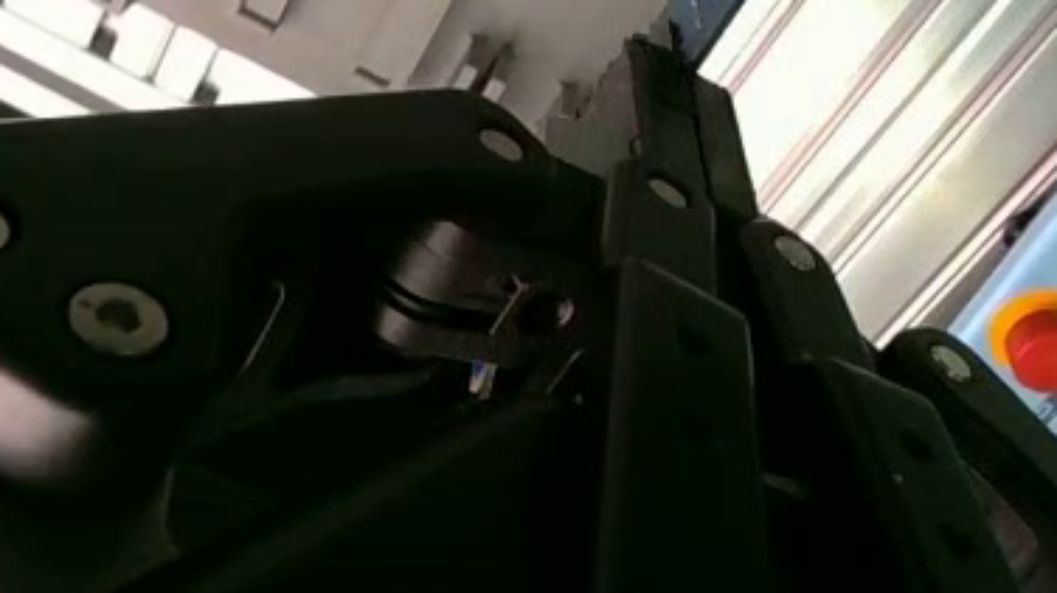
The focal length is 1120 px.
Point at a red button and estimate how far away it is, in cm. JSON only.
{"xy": [1052, 355], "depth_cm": 38.5}
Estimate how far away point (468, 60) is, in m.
0.37
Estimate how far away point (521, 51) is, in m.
0.39
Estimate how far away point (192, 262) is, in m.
0.08
